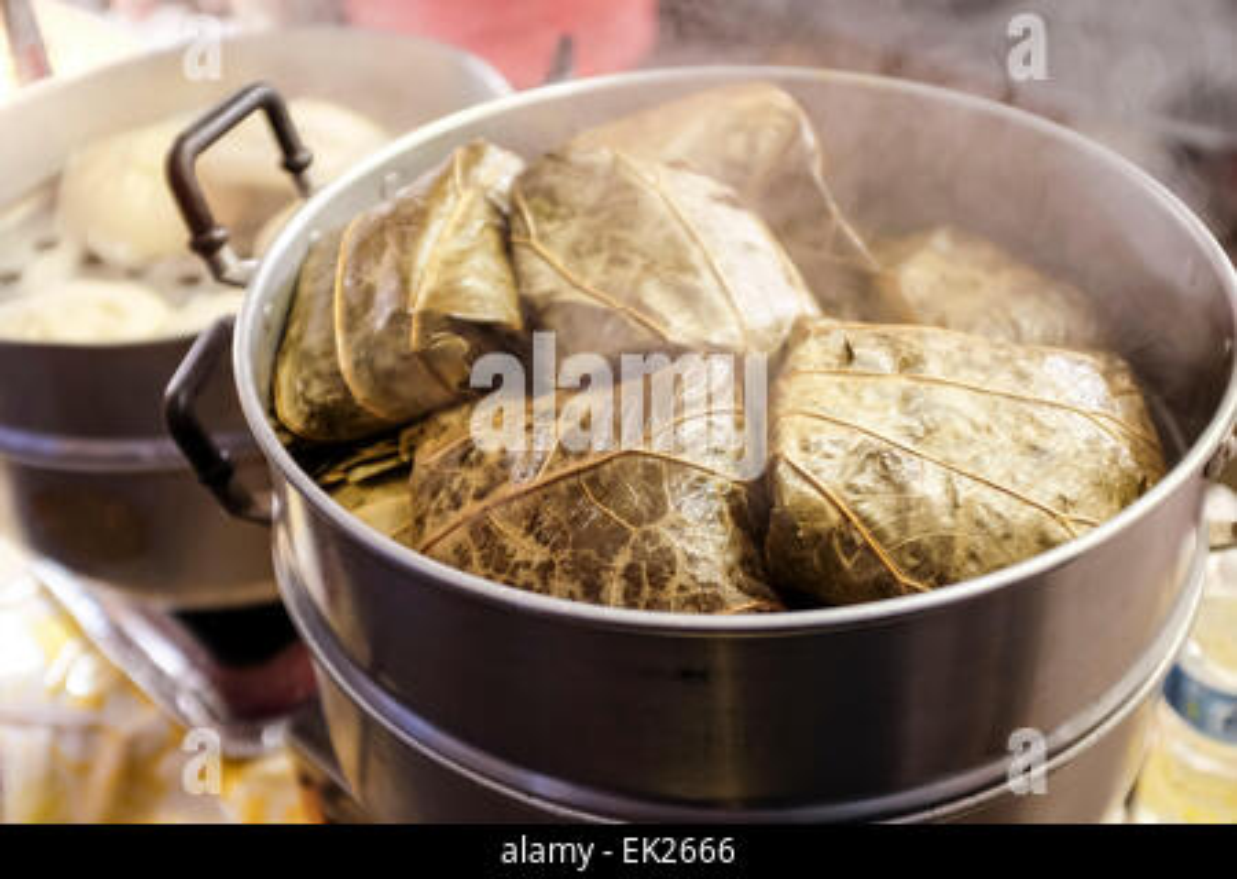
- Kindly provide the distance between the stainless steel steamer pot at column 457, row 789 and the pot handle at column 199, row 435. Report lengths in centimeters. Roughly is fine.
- 16 cm
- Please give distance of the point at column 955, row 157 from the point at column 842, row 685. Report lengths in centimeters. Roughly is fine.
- 27 cm
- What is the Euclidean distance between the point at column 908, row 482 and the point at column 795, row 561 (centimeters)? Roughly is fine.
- 4 cm
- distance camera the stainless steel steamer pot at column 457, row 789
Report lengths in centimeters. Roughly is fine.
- 55 cm
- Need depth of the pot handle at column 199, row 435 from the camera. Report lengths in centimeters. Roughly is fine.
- 61 cm
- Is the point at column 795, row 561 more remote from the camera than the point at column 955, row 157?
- no
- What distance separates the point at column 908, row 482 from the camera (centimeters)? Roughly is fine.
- 53 cm
